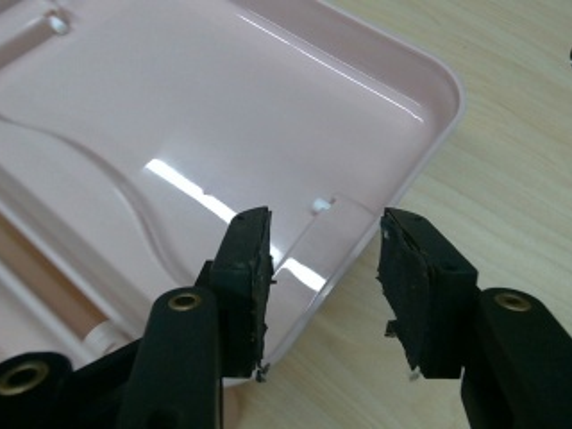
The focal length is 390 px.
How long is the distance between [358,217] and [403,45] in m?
0.079

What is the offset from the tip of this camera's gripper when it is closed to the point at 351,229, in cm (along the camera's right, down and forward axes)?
(1.4, -0.3, 3.5)

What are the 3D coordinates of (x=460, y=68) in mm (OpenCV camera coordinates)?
(127, -106, 279)

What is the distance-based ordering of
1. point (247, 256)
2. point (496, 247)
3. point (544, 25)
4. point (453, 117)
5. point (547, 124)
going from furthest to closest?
1. point (544, 25)
2. point (547, 124)
3. point (496, 247)
4. point (453, 117)
5. point (247, 256)

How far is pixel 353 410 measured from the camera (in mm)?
213

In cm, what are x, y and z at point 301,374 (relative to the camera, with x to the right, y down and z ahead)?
(0.9, 9.2, 22.1)

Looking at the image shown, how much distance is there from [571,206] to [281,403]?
21.4cm

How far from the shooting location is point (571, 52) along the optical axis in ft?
0.912

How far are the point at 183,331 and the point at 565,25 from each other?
0.353m

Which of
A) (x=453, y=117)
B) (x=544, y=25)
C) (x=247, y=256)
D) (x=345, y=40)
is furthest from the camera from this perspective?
(x=544, y=25)

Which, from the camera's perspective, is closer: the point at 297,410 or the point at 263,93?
the point at 263,93

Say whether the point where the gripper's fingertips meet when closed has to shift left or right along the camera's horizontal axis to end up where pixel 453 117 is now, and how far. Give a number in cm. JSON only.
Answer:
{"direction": "right", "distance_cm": 5.9}

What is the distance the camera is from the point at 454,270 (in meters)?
0.074

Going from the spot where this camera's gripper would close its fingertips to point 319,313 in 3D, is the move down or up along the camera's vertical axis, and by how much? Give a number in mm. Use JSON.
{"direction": "down", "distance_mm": 51}

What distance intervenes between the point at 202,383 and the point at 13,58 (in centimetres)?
21.4

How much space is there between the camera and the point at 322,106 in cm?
18.9

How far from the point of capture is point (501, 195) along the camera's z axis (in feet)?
0.806

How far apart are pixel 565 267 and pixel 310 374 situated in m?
0.165

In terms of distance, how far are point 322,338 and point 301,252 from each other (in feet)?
0.345

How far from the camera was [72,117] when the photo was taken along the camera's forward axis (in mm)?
188

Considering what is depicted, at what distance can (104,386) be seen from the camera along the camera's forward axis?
6.3 centimetres

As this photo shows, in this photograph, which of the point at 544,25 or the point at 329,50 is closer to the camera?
the point at 329,50

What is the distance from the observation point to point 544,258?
0.231m

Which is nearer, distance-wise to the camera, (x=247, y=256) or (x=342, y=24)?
(x=247, y=256)

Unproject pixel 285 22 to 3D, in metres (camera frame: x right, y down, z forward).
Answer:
(0.000, -0.098, 0.198)

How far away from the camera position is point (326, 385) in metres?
0.218

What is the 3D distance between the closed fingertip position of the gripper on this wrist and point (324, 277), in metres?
0.023
